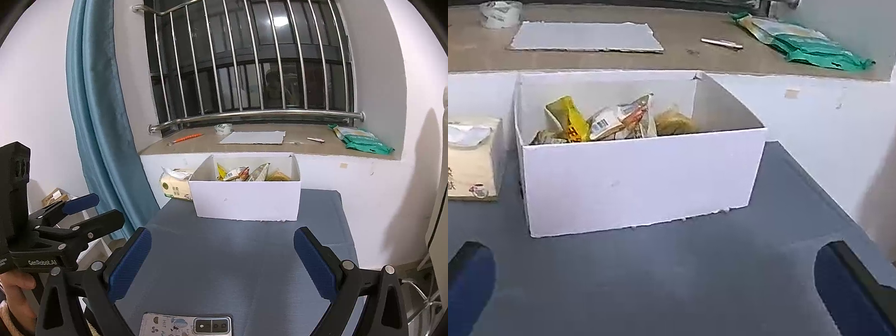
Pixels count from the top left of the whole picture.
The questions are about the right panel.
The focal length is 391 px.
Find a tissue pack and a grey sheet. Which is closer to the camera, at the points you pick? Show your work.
Tissue pack: at (450, 159), depth ≈ 41.3 cm
Grey sheet: at (590, 38), depth ≈ 70.4 cm
Comparison: 41.3 < 70.4
Closer: tissue pack
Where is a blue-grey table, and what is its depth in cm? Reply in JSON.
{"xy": [640, 327], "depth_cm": 32.8}
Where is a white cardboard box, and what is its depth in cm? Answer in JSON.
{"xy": [640, 177], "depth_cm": 42.0}
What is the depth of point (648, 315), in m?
0.340
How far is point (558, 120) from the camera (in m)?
0.486
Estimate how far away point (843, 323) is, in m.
0.089
